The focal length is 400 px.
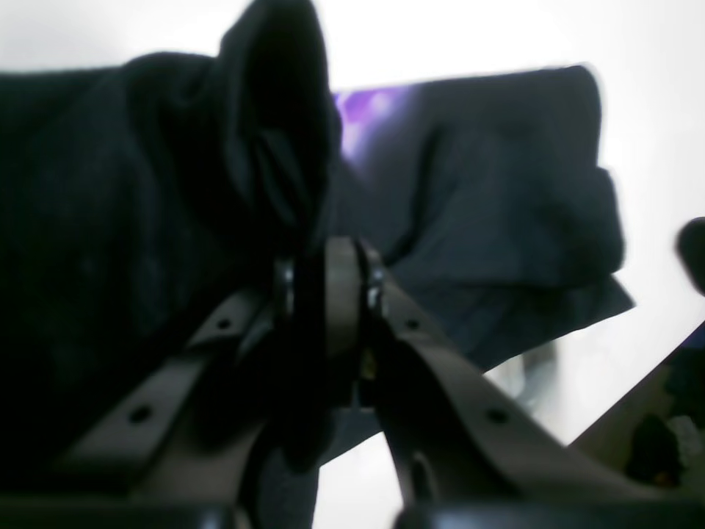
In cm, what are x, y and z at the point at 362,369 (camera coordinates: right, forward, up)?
(0.2, 9.9, -2.6)

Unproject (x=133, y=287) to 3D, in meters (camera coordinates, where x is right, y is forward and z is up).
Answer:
(-0.070, 0.122, -0.007)

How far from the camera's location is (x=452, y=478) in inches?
2.48

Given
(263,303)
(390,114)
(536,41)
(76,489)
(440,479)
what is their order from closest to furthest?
(76,489)
(440,479)
(263,303)
(390,114)
(536,41)

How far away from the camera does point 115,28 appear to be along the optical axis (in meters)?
0.136

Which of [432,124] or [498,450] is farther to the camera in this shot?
[432,124]

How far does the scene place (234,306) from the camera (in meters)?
0.092

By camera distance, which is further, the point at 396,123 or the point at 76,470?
the point at 396,123

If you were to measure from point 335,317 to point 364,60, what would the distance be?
157mm

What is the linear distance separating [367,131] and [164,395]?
16.3cm

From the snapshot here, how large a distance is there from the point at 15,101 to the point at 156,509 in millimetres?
141

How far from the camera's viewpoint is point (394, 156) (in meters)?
0.204

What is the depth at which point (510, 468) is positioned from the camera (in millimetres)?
53

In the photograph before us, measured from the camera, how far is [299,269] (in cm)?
10.0

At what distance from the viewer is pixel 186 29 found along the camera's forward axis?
14.9 centimetres

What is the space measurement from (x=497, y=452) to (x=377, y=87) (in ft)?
0.619

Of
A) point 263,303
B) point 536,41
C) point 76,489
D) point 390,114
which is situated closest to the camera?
point 76,489

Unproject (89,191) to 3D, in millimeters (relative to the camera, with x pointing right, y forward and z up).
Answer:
(-80, 115, 22)

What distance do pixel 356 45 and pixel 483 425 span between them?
0.193 meters

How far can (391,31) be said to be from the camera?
211 millimetres

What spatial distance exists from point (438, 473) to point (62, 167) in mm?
128

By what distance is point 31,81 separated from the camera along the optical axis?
0.121 m

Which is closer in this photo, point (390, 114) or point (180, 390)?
point (180, 390)
